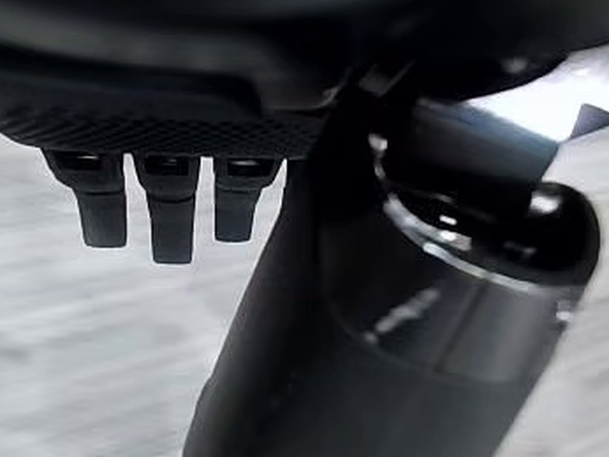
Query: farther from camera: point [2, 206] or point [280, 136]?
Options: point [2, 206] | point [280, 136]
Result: point [2, 206]
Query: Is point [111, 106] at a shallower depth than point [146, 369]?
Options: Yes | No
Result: Yes
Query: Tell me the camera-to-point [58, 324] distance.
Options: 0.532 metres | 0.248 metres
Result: 0.532 metres
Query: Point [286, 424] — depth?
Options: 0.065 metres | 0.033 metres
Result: 0.065 metres
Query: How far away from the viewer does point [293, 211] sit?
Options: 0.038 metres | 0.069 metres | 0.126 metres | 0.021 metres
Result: 0.069 metres
